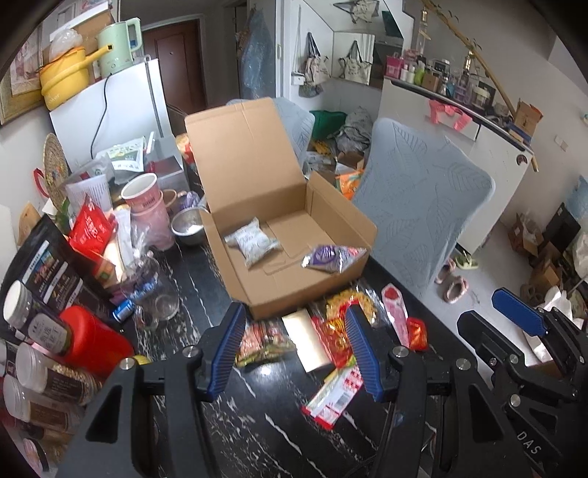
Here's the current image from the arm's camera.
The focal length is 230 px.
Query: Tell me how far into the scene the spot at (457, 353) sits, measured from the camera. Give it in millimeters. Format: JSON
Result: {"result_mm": 329}
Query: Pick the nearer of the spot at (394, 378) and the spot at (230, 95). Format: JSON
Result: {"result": "spot at (394, 378)"}
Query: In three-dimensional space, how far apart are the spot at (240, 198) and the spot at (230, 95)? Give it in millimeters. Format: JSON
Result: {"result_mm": 2825}
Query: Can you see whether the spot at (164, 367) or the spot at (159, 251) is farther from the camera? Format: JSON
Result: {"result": "spot at (159, 251)"}
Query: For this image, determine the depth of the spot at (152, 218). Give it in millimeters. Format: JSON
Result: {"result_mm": 390}
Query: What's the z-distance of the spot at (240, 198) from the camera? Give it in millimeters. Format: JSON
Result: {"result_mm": 461}
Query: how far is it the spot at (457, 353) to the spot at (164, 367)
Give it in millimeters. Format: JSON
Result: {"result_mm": 490}
